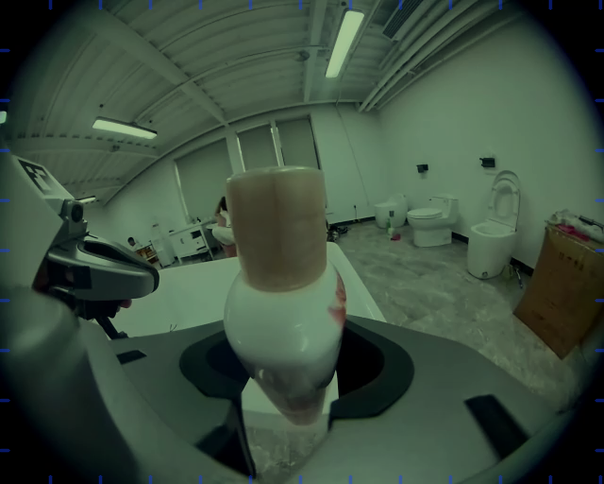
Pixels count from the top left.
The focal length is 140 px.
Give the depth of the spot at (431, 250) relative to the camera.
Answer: about 1.38 m
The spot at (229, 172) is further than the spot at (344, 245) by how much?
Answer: about 0.52 m
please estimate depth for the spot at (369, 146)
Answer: about 2.47 m
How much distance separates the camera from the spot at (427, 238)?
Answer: about 1.44 m
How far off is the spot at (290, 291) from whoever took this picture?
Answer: about 0.07 m
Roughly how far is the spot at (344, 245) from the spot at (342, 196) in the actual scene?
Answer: about 1.28 m
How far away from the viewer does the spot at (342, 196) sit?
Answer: about 2.85 m
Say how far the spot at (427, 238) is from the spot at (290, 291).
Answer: about 2.10 m
